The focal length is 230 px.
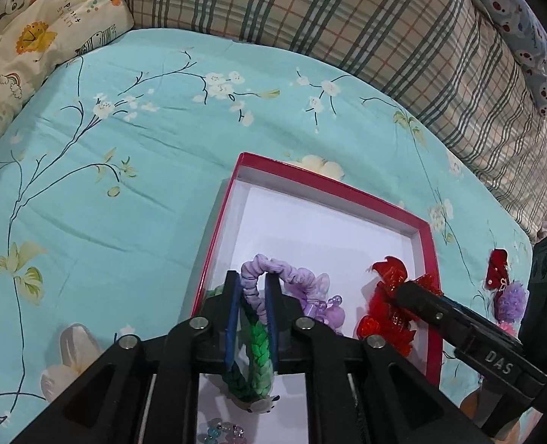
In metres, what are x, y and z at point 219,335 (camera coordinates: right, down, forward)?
(-0.018, 0.039, 0.072)

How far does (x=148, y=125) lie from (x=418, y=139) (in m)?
0.350

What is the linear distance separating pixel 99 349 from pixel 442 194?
0.425 meters

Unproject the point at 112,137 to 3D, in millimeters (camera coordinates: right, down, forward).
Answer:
(-147, -78, 168)

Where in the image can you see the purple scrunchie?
(283, 277)

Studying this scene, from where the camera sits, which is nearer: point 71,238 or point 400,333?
point 71,238

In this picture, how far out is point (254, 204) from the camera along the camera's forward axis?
0.187m

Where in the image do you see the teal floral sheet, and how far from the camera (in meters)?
[112, 216], 0.143 meters

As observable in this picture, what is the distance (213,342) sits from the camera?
0.069 meters

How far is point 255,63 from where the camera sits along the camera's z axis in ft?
0.811

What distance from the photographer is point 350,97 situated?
264mm

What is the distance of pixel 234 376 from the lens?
112 millimetres

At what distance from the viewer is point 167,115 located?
0.629 ft

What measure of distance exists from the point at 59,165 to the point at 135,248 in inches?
4.67

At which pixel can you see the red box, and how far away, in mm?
(429, 268), 200 mm

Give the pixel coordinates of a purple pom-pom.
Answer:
(511, 297)

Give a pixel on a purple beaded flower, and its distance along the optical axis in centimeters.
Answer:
(326,306), 14.5 centimeters

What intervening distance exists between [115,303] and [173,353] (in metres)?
0.092

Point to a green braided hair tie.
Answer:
(254, 359)

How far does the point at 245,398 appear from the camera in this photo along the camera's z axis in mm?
109

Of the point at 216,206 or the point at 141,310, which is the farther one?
the point at 216,206

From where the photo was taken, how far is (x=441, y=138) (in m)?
0.328

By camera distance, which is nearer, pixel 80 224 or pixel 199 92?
pixel 80 224
